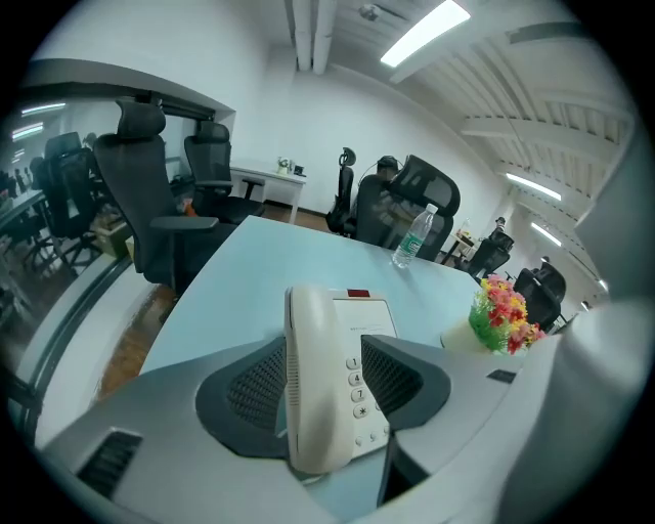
(1) Which is nearer to us in this shot, the handset at (312, 338) or point (332, 167)?
Solution: handset at (312, 338)
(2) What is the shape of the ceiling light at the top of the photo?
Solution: The ceiling light is a long, narrow rectangle.
(3) Does point (334, 314) or point (236, 295) sit farther from the camera?
Solution: point (236, 295)
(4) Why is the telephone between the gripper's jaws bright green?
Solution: The telephone between the gripper's jaws is not bright green; it is white or cream-coloured.
(5) Between point (219, 342) and point (316, 164), which is nearer the lens?
Solution: point (219, 342)
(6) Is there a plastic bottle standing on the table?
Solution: Yes, a plastic bottle is standing on the table.
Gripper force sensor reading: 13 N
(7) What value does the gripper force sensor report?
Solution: The gripper force sensor reports a value of 13 N.
